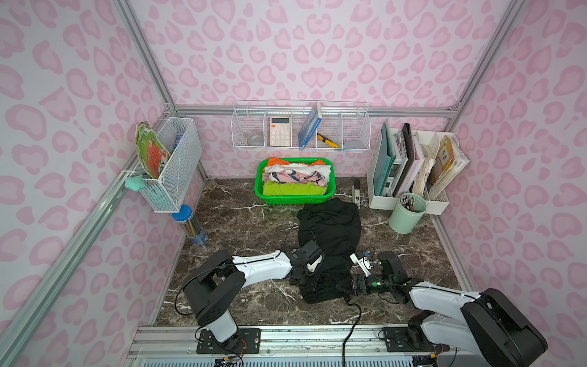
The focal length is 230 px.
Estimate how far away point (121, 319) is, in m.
0.710
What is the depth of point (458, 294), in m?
0.512
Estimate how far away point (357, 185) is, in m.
1.136
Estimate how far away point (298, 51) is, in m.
0.824
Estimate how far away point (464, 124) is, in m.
0.960
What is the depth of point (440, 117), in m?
1.014
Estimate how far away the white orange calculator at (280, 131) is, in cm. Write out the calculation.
Real size ≈ 12.8 cm
Edge pixels: (280, 116), (280, 146)
Size in the image = 146 − 116 = 30 px
Distance from the camera = focal length × real size ÷ size in the image = 230 × 12.8 ÷ 30 = 98.1 cm
